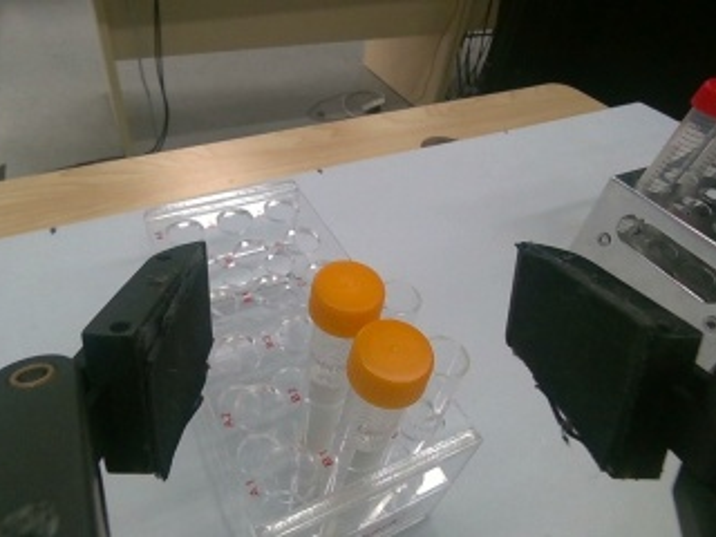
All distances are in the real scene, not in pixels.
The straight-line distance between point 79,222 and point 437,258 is 26.0 cm.
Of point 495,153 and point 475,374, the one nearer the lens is point 475,374.
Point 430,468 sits 15.8 cm from the camera.
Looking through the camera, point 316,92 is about 208.0 cm away.
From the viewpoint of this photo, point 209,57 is 222.2 cm away.
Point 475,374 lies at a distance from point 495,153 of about 24.6 cm.
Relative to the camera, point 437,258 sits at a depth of 33.4 cm.
